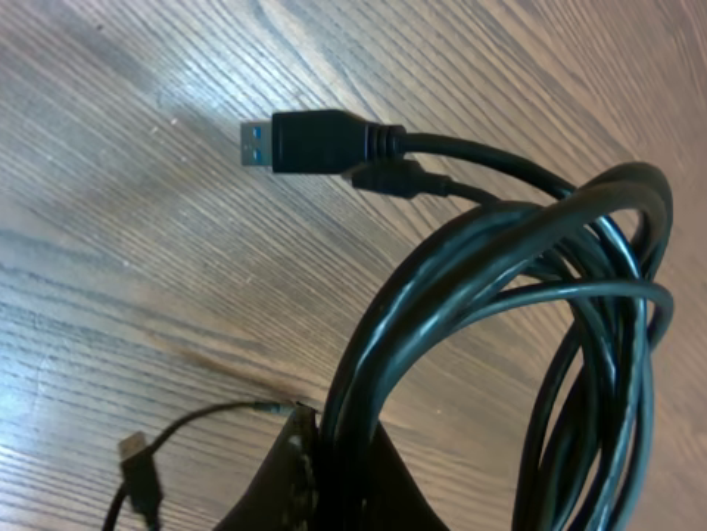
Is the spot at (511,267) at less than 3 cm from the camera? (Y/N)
N

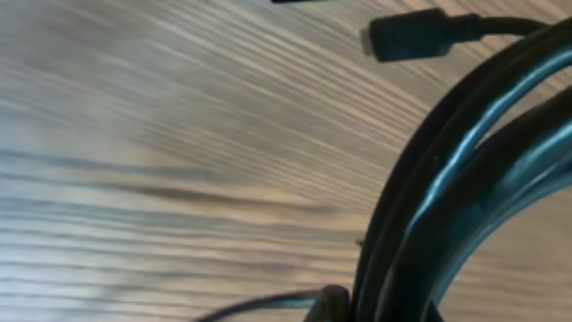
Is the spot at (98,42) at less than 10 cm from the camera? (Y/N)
N

